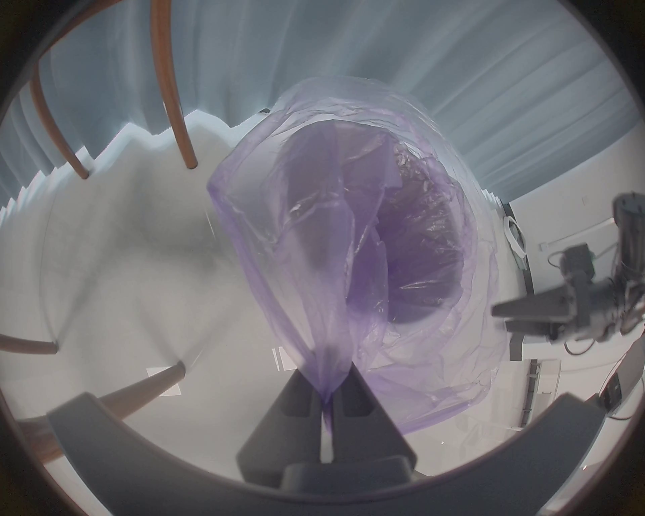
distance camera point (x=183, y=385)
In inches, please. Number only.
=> 9.9
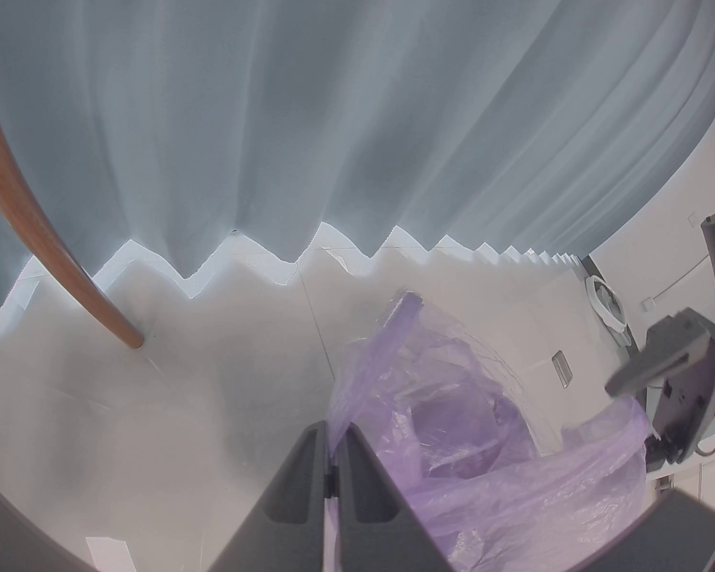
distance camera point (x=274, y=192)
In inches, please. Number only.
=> 14.8
